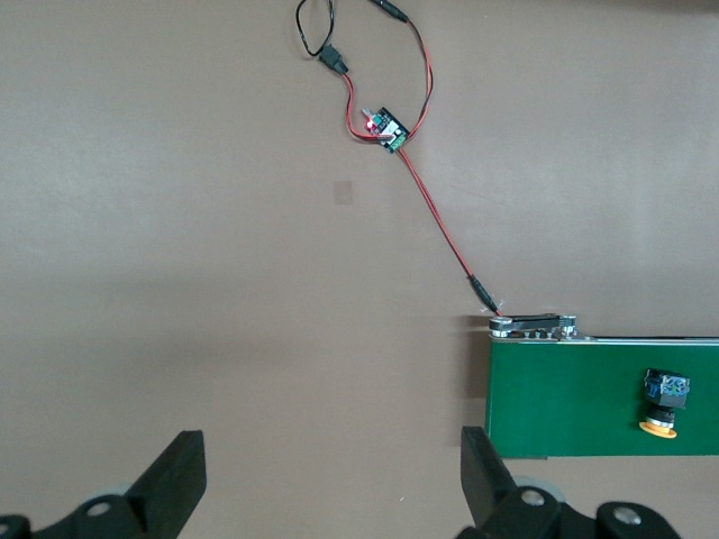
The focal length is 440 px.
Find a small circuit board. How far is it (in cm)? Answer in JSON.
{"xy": [380, 122], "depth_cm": 54.6}
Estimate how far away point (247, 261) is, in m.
0.565
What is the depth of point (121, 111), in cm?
53.4
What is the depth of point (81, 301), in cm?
55.9
